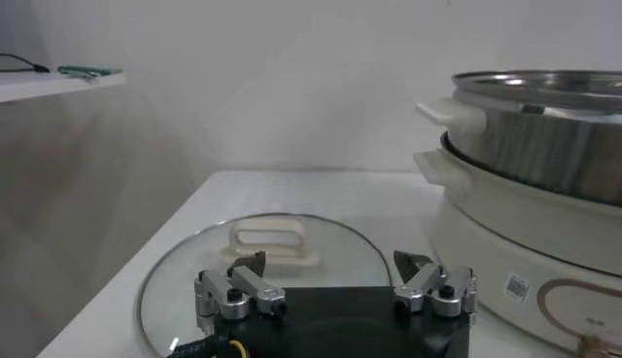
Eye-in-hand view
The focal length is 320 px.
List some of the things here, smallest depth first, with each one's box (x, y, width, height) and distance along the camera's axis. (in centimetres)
metal steamer pot: [417, 71, 205, 135], 22.6 cm
white electric cooker: [415, 142, 207, 212], 25.6 cm
glass pot lid: [136, 213, 256, 144], 35.6 cm
glass pot lid: [452, 70, 170, 43], 40.4 cm
teal object: [57, 65, 65, 15], 46.0 cm

